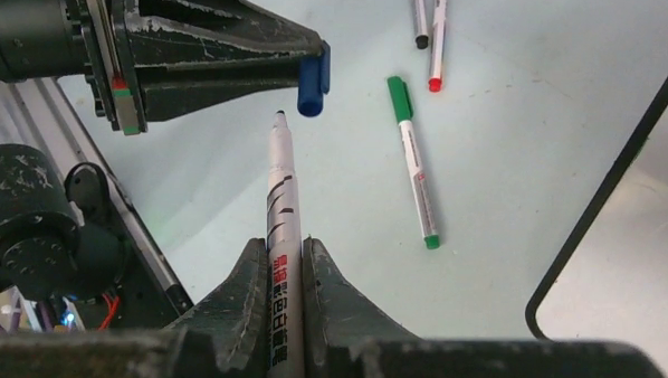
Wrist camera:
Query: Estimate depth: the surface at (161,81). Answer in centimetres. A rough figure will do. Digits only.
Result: 20
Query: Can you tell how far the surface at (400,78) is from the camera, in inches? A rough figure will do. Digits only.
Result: 16
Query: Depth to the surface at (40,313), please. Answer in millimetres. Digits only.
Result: 399
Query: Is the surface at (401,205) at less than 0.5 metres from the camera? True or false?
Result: true
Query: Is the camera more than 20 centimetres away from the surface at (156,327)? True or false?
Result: true
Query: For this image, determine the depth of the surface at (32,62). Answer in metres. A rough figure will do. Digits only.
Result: 0.20
